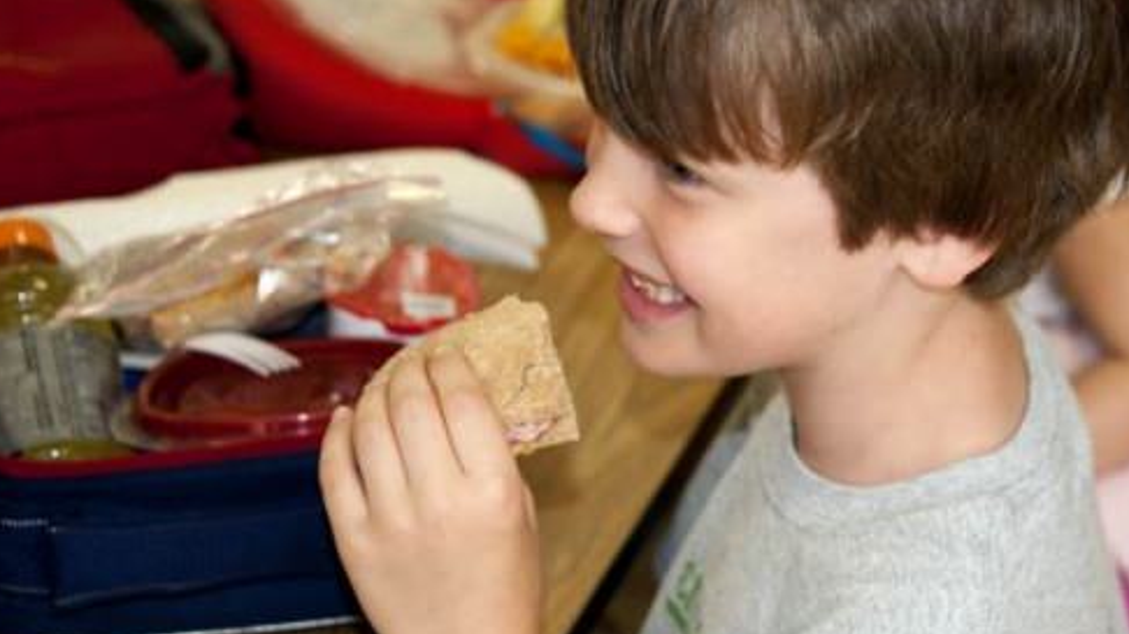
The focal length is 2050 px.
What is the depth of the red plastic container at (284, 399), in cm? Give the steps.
Edges: (133, 399), (367, 382)
True span ~ 11.9 cm
Span in pixels = sqrt((367 - 133)**2 + (399 - 382)**2) = 235 px
Depth = focal length * true span / span in pixels = 2050 * 11.9 / 235 = 103.8 cm
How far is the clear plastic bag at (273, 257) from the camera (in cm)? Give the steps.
Edges: (60, 322), (440, 191)
True span ~ 22.4 cm
Span in pixels = sqrt((440 - 60)**2 + (322 - 191)**2) = 402 px
Depth = focal length * true span / span in pixels = 2050 * 22.4 / 402 = 114.2 cm
